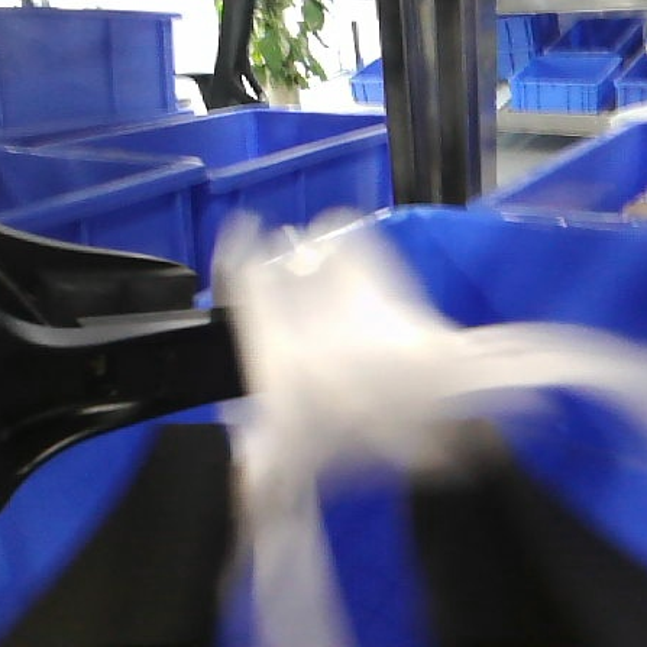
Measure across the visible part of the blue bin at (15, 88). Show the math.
Actual span ~ 15.9 cm
Edge pixels: (15, 9), (15, 133)
Span in the image = 133 - 9 = 124 px
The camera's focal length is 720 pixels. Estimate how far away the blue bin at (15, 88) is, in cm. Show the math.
Depth = focal length * actual span / span in the image = 720 * 15.9 / 124 = 92.3 cm
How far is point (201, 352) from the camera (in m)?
0.20
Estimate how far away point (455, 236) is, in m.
0.51
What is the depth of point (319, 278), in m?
0.17
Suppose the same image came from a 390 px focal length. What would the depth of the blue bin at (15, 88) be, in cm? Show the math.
Depth = focal length * actual span / span in the image = 390 * 15.9 / 124 = 50.0 cm
